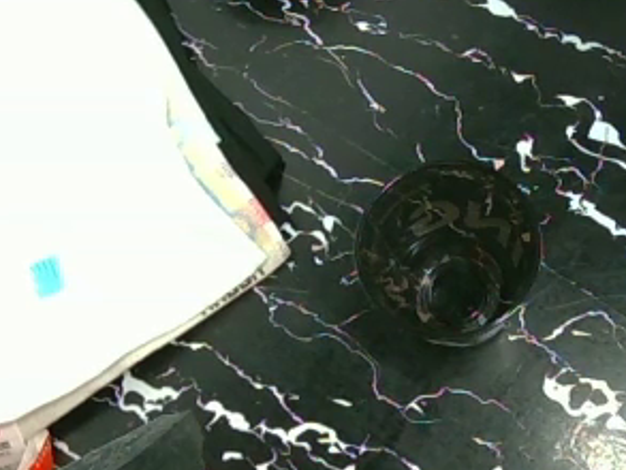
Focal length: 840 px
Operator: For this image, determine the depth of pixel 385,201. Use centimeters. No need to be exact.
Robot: 42 cm
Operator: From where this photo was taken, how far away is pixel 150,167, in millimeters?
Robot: 492 mm
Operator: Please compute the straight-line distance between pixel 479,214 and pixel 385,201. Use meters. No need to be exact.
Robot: 0.06 m
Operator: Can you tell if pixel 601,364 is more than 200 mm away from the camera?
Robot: yes
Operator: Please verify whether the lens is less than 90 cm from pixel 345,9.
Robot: yes
